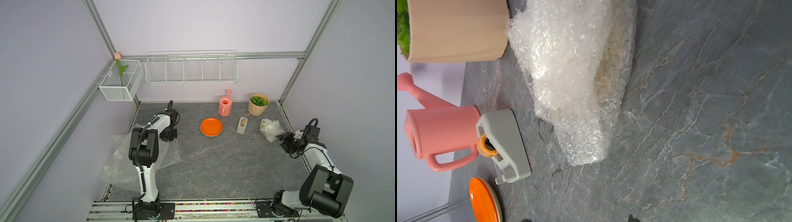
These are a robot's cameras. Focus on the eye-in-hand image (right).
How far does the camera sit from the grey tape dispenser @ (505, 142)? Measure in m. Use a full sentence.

Along the camera's viewing axis, the grey tape dispenser @ (505, 142) is 0.282 m out.

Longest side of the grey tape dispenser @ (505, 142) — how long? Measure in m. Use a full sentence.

The actual length of the grey tape dispenser @ (505, 142) is close to 0.111 m.

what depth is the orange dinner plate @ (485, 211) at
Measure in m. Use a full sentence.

From the look of it, the orange dinner plate @ (485, 211) is 0.442 m from the camera.

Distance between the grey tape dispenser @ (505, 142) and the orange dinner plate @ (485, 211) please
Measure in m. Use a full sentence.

The distance separating the grey tape dispenser @ (505, 142) and the orange dinner plate @ (485, 211) is roughly 0.261 m.

